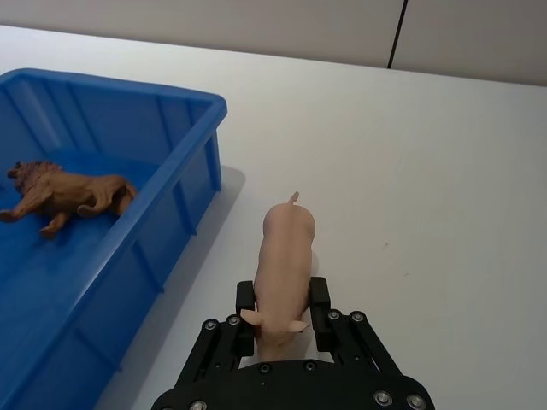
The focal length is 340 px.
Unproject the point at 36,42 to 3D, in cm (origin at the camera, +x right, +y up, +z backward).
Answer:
(-33.6, 23.3, -47.6)

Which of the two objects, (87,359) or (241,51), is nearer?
(87,359)

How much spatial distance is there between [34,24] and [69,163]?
1.234ft

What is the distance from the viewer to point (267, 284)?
16.3 centimetres

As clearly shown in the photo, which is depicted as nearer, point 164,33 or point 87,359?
point 87,359

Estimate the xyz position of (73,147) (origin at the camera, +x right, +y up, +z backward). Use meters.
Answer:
(-0.177, 0.052, -0.297)

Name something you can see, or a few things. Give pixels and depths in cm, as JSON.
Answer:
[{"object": "pig", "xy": [285, 248], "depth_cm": 17.0}]

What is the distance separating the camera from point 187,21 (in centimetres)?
45.7

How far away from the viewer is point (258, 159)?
0.301 metres

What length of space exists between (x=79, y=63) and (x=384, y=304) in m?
0.462

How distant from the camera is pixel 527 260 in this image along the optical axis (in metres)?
0.227

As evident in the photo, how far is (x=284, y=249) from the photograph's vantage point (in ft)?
0.558

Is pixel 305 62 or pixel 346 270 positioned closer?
pixel 346 270

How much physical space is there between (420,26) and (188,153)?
35.3cm

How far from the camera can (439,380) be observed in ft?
0.572

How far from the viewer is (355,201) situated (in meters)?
0.267

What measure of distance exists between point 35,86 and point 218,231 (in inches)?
7.24

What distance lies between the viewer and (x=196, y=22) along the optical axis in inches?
17.89
